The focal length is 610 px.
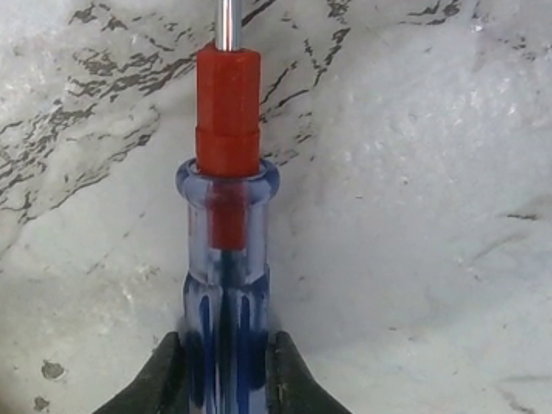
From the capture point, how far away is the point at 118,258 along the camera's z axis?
5.52 inches

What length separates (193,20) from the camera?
0.402 feet

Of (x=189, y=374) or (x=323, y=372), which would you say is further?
(x=323, y=372)

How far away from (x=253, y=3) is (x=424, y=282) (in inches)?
2.85

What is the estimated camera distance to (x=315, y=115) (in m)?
0.13

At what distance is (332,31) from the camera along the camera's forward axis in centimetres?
12.3

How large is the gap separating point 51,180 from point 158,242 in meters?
0.03

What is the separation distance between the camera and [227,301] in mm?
126

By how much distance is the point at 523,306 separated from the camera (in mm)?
145

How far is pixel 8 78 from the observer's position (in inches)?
4.95

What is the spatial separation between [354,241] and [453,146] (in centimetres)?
3.0

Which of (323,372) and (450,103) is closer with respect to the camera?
(450,103)

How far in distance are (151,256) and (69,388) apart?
0.149ft

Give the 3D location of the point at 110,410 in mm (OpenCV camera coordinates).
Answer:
(-26, 31, 91)

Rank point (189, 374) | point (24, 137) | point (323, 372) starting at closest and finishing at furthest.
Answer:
1. point (189, 374)
2. point (24, 137)
3. point (323, 372)

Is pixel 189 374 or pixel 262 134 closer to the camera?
pixel 189 374

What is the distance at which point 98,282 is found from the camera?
0.14 meters

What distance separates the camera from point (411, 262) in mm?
141

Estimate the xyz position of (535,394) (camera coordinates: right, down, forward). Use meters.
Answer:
(0.068, 0.049, 0.155)

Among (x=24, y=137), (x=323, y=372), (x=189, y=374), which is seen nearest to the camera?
(x=189, y=374)

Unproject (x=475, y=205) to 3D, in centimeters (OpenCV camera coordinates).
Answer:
(4.4, 0.0, 13.6)

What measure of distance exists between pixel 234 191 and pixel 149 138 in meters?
0.03

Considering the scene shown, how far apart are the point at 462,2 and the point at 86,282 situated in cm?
10.1
